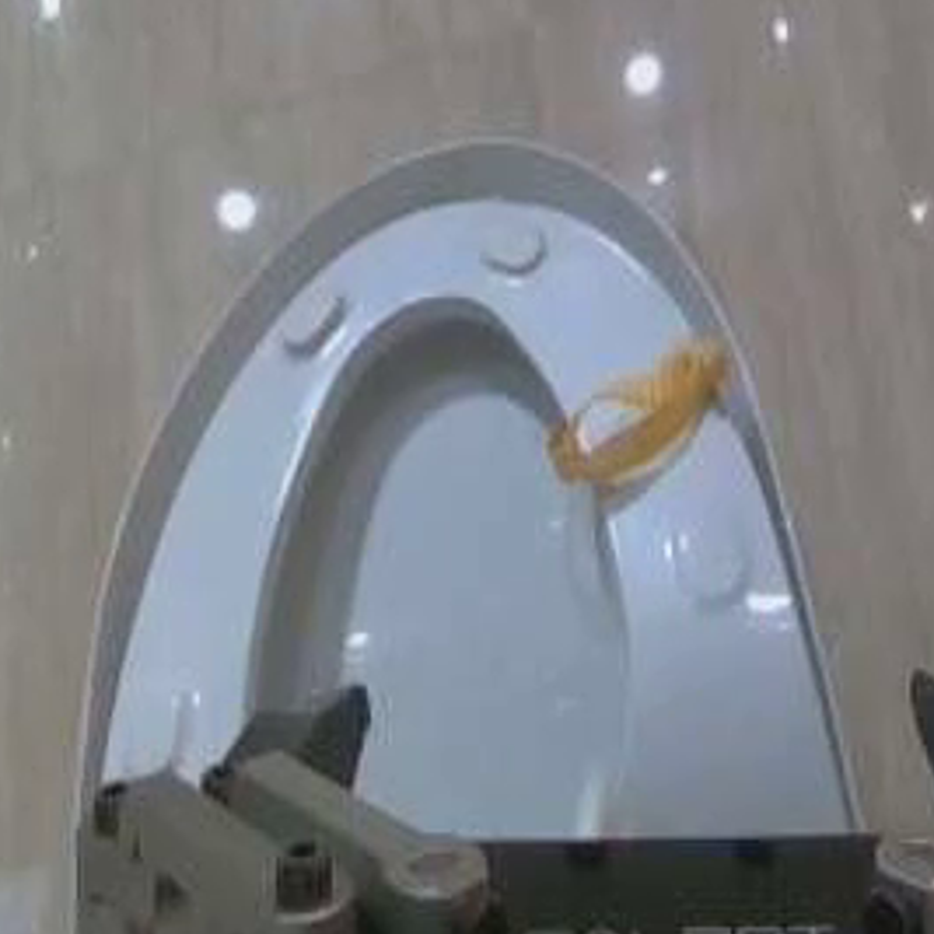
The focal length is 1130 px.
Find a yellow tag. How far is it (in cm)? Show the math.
Pixel: (680, 386)
Opposite edges: (556, 470), (726, 373)
Size in pixels = sqrt((726 - 556)^2 + (470 - 373)^2) = 196 px
True size: about 9.4 cm
Distance from the camera = focal length * true size / size in pixels = 1130 * 9.4 / 196 = 54.2 cm
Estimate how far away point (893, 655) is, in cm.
84.2
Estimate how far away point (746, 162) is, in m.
0.963
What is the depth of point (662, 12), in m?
1.015
